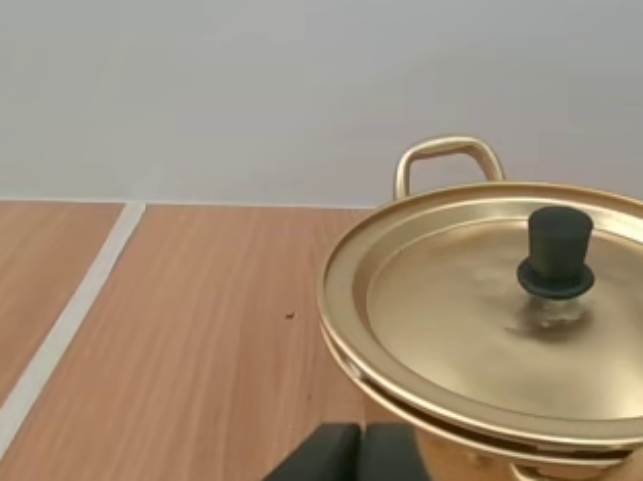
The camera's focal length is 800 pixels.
* **camera range to the black knob @ (558,252):** 267mm
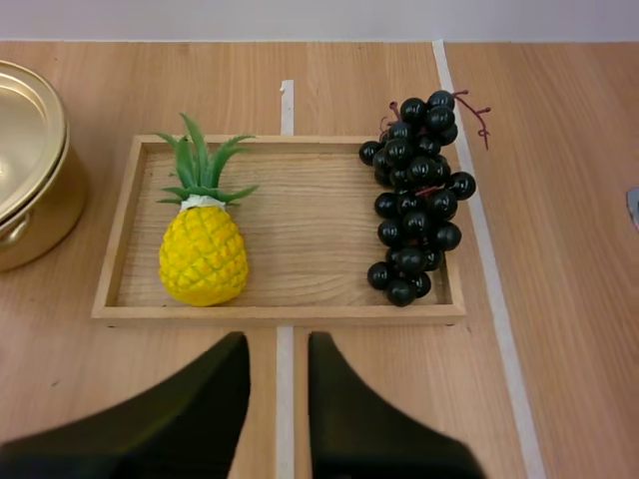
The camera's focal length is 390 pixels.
* **camera range to the pineapple @ (204,254):** 243mm
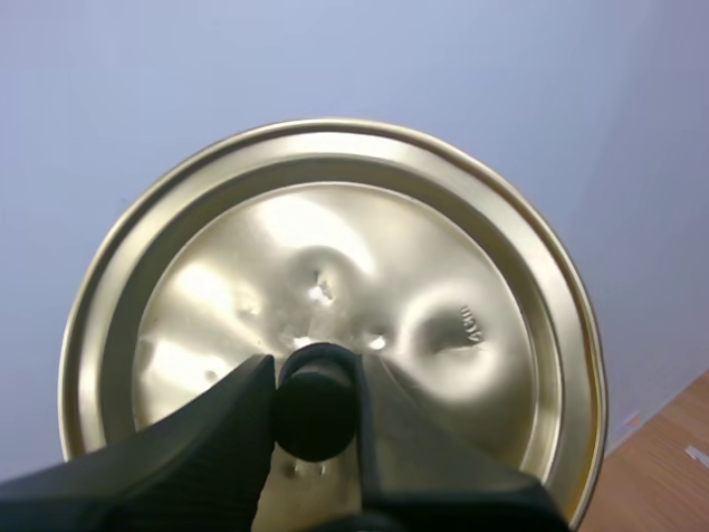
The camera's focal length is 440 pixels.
* **camera range to the lid @ (331,243):** 154mm
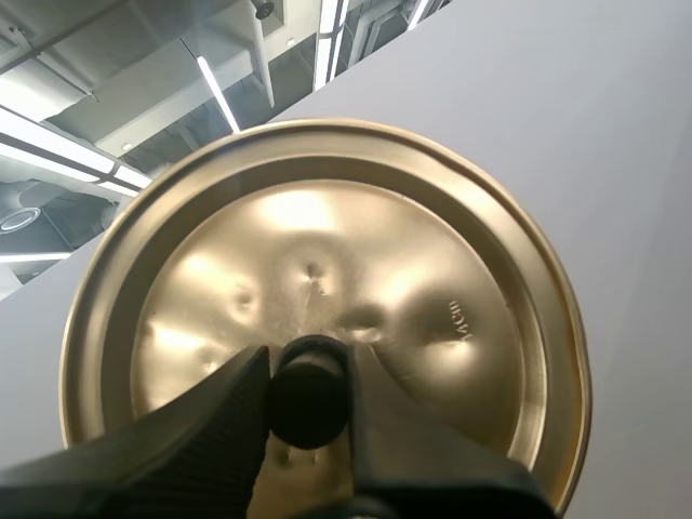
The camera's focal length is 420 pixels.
* **camera range to the spot at pixel (466,24):** 501mm
